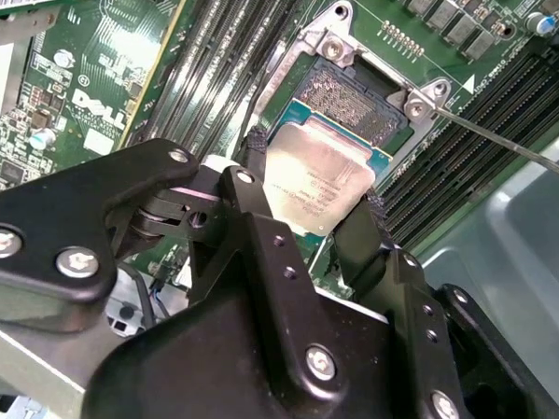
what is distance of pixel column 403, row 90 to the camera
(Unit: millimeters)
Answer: 162 mm
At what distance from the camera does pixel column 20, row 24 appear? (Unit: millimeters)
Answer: 119 mm
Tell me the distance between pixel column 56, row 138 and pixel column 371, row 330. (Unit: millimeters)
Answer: 183 mm
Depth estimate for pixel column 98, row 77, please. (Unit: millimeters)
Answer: 170 mm
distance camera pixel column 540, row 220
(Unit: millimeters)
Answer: 167 mm
